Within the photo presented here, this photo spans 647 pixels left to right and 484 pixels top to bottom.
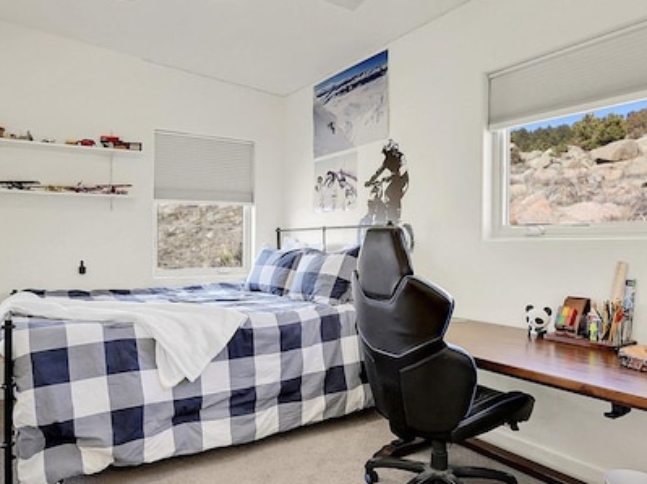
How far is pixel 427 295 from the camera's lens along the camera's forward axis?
1768 mm

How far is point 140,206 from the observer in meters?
3.99

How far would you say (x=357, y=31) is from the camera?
11.3ft

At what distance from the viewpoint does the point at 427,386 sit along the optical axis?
5.92ft

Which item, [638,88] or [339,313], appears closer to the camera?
[638,88]

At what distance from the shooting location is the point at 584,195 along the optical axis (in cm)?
251

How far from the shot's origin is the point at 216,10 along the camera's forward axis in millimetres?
3225

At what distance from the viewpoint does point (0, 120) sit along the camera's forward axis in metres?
3.46

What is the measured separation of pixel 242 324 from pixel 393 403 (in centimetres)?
95

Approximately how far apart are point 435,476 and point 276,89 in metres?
3.60

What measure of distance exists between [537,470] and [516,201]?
1.41 m

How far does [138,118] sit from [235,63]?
35.3 inches

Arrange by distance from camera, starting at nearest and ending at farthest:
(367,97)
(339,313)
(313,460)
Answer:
1. (313,460)
2. (339,313)
3. (367,97)

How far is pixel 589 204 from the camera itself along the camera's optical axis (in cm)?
249

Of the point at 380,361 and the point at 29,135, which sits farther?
the point at 29,135

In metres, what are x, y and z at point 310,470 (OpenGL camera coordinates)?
(-0.07, -1.12, -2.32)

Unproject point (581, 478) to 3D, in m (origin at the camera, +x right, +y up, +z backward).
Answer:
(1.20, -1.11, -2.29)

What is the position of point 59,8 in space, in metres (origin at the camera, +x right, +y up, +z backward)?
(-1.74, 1.51, -3.27)

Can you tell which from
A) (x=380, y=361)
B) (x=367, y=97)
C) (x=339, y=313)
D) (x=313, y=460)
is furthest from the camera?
(x=367, y=97)

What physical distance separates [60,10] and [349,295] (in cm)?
267

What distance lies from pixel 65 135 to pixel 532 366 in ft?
11.6

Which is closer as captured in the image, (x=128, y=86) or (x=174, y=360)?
(x=174, y=360)

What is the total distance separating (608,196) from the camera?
7.92 ft
